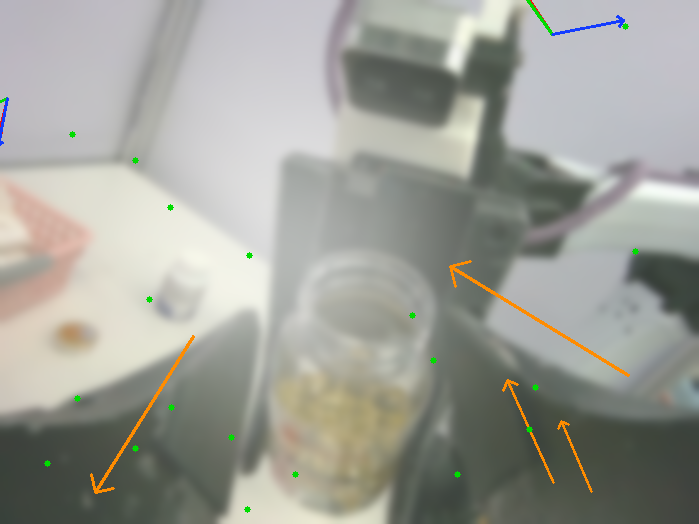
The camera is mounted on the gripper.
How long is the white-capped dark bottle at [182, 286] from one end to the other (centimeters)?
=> around 9.1 centimetres
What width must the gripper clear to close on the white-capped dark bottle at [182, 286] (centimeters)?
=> around 4.8 centimetres
